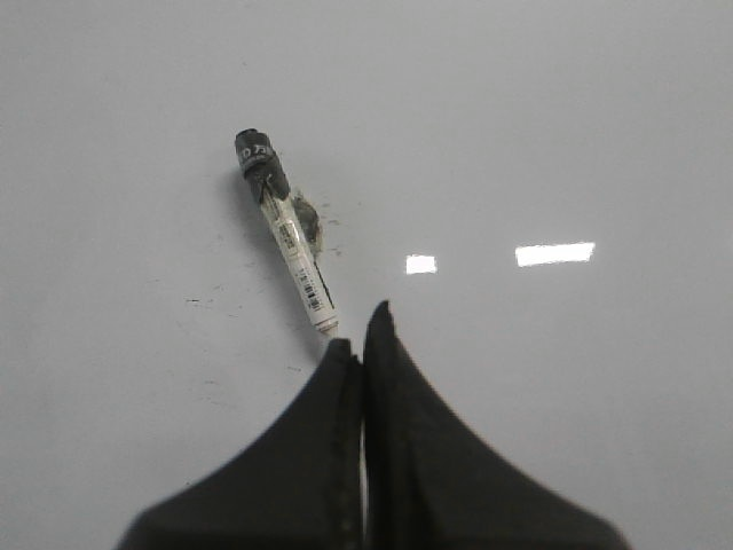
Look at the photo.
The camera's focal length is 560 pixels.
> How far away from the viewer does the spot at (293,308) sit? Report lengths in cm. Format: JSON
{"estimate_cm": 32.3}
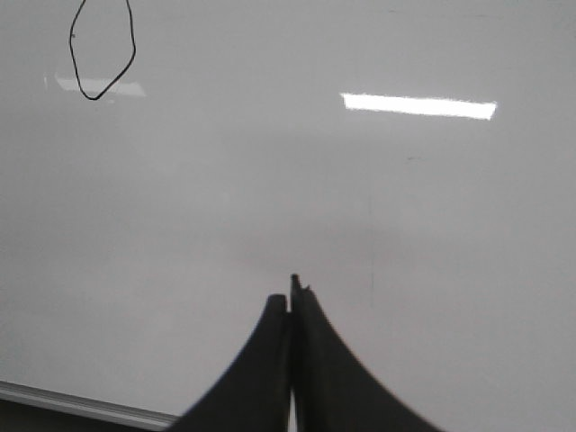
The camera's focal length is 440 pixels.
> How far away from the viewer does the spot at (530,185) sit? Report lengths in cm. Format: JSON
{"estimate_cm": 30.8}
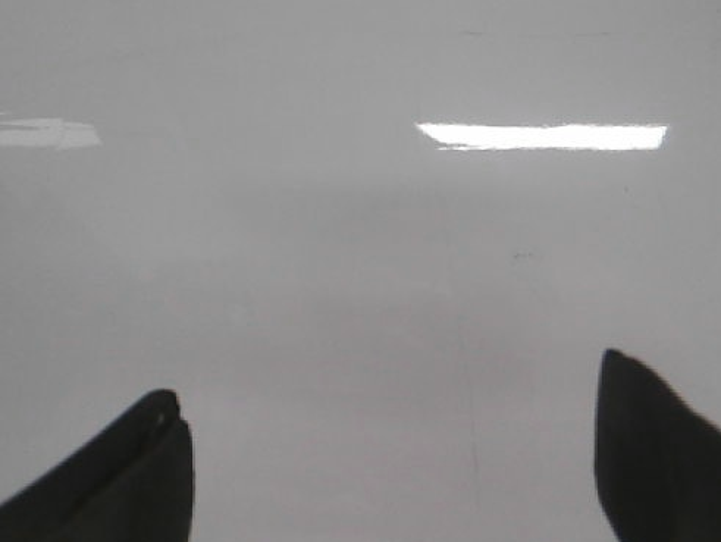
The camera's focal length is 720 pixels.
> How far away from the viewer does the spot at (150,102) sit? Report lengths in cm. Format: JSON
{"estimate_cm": 34.5}
